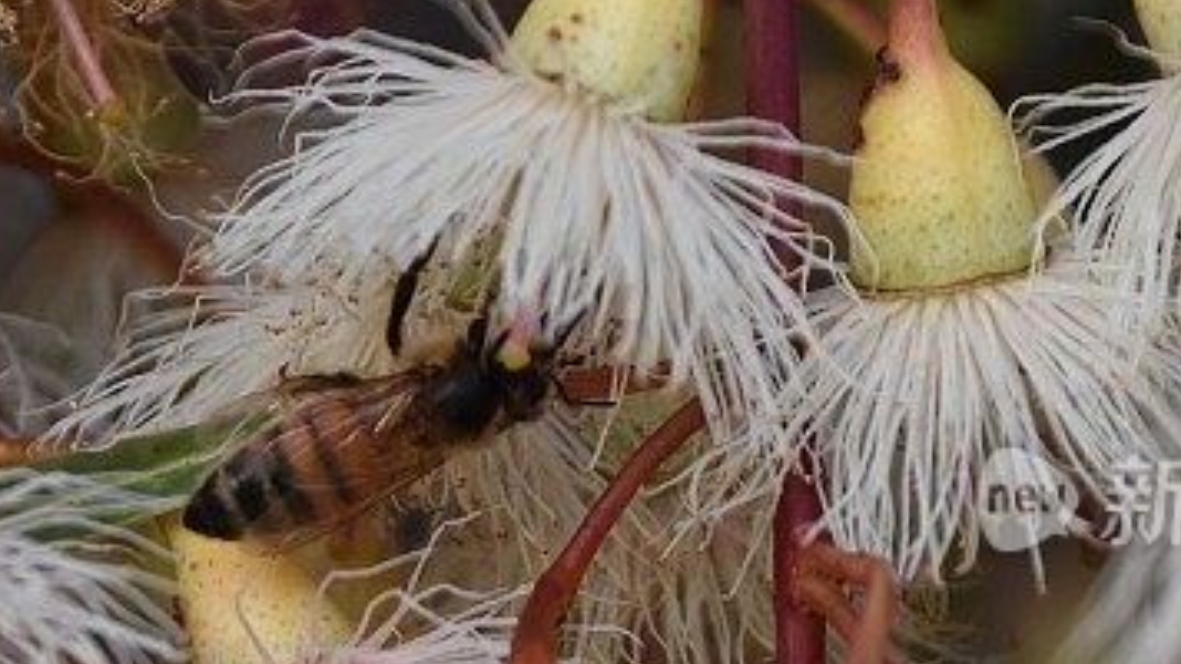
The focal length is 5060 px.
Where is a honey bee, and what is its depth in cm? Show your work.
Location: (369, 436)
Edges: (187, 522), (549, 353)
Size in pixels = √((549 - 187)² + (522 - 353)²) = 400 px
True size ≈ 1.4 cm
Depth = focal length · true size / size in pixels = 5060 · 1.4 / 400 = 17.7 cm
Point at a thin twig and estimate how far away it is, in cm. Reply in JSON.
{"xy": [781, 164], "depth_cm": 17.5}
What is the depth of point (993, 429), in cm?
17.0
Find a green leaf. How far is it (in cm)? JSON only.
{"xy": [137, 469], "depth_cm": 18.0}
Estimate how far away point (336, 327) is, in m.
0.18
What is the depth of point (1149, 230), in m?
0.17
